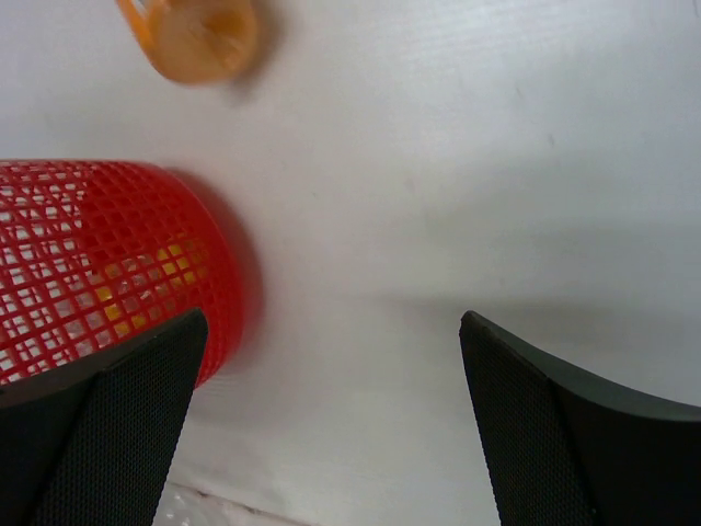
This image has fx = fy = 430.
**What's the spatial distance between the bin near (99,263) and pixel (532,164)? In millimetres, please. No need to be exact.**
243 mm

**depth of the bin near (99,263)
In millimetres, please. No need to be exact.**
240 mm

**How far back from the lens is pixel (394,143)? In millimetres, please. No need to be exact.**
250 mm

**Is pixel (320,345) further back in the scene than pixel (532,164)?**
Yes

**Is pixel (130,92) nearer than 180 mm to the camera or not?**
No

